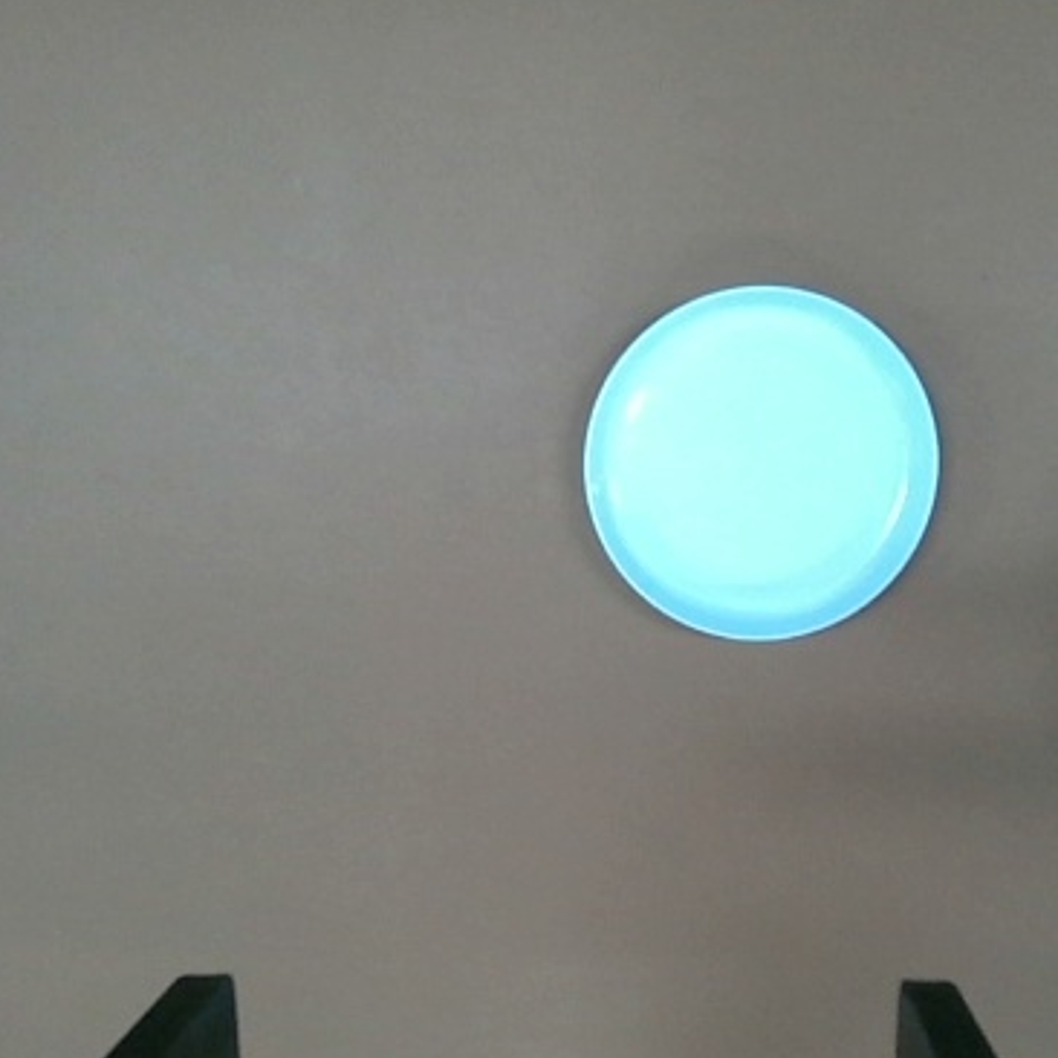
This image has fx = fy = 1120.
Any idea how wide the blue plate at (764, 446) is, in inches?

Approx. 7.3 inches

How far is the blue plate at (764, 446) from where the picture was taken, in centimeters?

Approx. 59.9 centimeters

